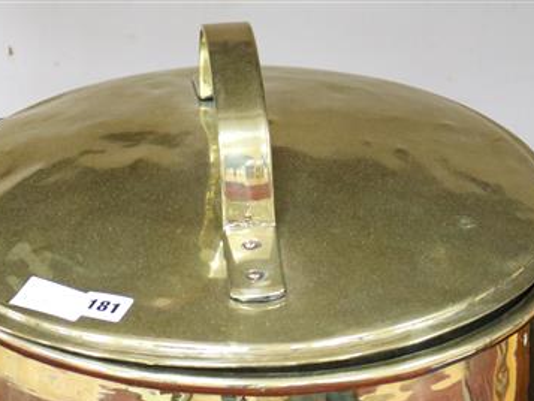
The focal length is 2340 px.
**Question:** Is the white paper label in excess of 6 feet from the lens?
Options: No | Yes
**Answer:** No

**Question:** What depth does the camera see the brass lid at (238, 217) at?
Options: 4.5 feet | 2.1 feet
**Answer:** 4.5 feet

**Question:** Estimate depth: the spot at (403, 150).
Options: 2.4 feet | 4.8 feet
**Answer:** 4.8 feet

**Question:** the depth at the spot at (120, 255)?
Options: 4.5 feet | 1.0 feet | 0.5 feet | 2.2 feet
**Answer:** 4.5 feet

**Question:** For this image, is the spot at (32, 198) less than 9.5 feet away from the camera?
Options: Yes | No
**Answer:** Yes

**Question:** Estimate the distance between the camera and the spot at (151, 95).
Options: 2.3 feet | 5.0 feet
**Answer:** 5.0 feet

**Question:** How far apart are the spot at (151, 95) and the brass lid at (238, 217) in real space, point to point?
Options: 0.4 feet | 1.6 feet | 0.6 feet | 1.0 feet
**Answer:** 0.6 feet

